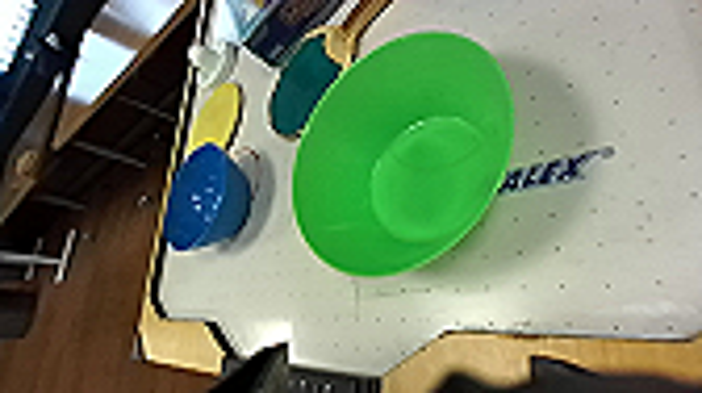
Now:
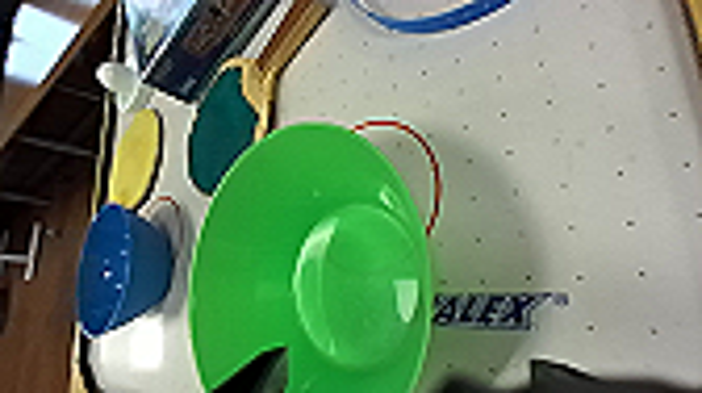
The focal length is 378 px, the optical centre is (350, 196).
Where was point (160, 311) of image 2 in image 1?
[235, 242]
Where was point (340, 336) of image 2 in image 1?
[414, 222]
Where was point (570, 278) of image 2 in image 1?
[614, 137]
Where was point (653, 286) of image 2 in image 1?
[682, 129]
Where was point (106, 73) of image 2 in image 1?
[195, 53]
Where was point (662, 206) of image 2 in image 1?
[685, 73]
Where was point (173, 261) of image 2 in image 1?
[252, 198]
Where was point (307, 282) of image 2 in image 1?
[383, 187]
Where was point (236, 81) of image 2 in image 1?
[319, 45]
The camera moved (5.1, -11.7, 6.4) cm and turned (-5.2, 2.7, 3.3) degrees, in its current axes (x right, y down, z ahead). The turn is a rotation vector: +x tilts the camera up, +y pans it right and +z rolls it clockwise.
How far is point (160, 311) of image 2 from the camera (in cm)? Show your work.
Same point in image 1: (235, 242)
Lens distortion: small
With the camera's turn undone = (235, 242) rotated by (5.2, -2.7, -3.3) degrees = (218, 215)
Parallax in y = 215 - 311 = -96 px
Pixels from centre = 215 - 196 = 19 px
Depth = (focal length * move down - pixels from centre * move ahead) / parallax = (378 * (-11.7) - 19 * 6.4) / (-96) = (-4422.6 - 121.6) / (-96) = -4544.2 / (-96) = 47.3 cm
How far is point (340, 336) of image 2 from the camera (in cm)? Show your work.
Same point in image 1: (414, 222)
Lens distortion: small
With the camera's turn undone = (414, 222) rotated by (5.2, -2.7, -3.3) degrees = (396, 184)
Parallax in y = 184 - 336 = -152 px
Pixels from centre = 184 - 196 = -12 px
Depth = (focal length * move down - pixels from centre * move ahead) / parallax = (378 * (-11.7) - (-12) * 6.4) / (-152) = (-4422.6 - (-76.8)) / (-152) = -4345.8 / (-152) = 28.6 cm
